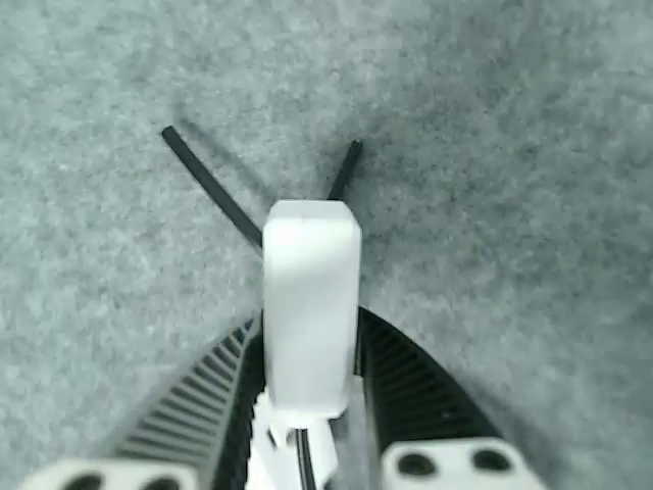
(1) The length of the white socket block at pixel <311, 237> is what?
Solution: 2.2 inches
(2) Grasp planning: width of the white socket block at pixel <311, 237>?
Solution: 0.9 inches
